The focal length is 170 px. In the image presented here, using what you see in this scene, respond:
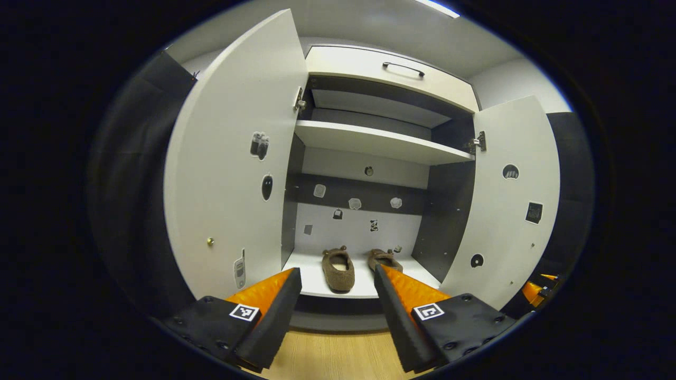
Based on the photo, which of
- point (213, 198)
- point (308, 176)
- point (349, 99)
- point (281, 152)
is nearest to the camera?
point (213, 198)

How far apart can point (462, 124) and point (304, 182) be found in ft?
2.079

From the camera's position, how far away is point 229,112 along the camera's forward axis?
0.121 m

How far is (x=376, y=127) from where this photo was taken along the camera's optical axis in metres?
0.609

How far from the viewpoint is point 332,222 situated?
2.085ft

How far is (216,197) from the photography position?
0.129m

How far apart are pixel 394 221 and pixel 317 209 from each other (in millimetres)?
315

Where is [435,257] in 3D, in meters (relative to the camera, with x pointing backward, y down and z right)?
(-0.505, 0.274, 0.362)

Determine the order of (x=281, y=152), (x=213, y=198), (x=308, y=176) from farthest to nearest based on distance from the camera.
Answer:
(x=308, y=176) → (x=281, y=152) → (x=213, y=198)

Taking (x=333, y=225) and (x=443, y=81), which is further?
(x=333, y=225)

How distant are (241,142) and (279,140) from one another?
0.436 feet

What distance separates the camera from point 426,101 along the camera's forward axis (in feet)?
1.245

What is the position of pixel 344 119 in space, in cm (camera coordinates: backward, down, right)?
(-60.0, -32.2, 2.6)

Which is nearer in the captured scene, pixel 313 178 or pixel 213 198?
pixel 213 198

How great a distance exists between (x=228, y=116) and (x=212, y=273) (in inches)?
6.85

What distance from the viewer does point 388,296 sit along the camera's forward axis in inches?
3.65

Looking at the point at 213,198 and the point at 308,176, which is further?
the point at 308,176

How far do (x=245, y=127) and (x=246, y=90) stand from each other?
50 mm

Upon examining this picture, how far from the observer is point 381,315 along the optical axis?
0.468m

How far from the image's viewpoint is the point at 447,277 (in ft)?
1.297

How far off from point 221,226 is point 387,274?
6.61 inches

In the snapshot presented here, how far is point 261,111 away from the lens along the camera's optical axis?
0.183 metres

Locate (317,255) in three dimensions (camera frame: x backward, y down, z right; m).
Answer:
(-0.616, 0.281, -0.079)
